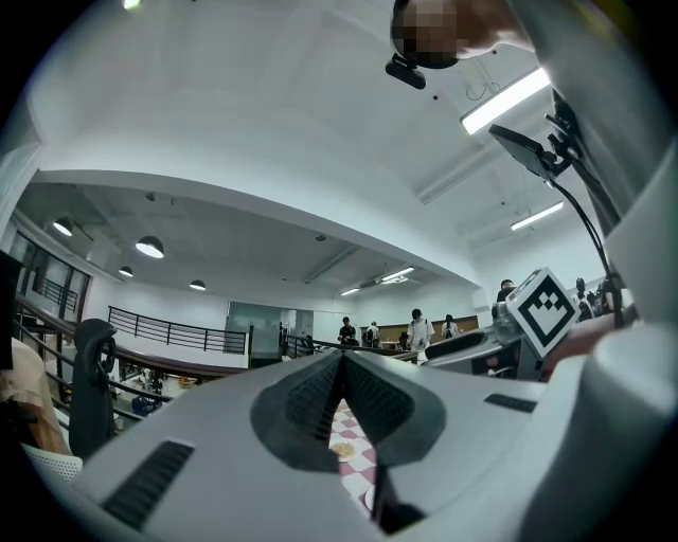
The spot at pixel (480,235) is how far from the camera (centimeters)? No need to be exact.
It's about 334cm away.
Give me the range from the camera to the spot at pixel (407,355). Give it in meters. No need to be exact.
It's roughly 1.42m from the lens.
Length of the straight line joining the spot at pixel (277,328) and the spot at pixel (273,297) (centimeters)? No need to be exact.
Around 155cm, point to point.
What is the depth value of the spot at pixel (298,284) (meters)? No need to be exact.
I'd estimate 6.54m.
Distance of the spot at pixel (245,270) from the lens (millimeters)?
Its depth is about 5608mm.
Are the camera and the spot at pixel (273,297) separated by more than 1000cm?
No
